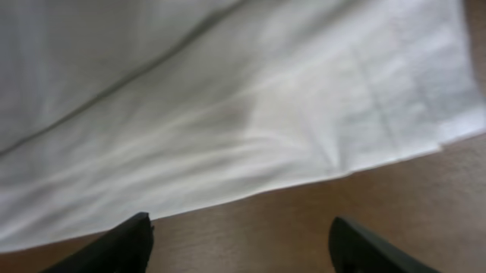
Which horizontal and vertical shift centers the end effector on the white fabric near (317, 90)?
right 4.6 centimeters; up 3.4 centimeters
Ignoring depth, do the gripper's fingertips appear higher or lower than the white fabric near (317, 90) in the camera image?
lower
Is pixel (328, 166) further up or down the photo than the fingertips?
up
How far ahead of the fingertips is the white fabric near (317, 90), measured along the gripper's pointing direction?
about 7.5 centimeters
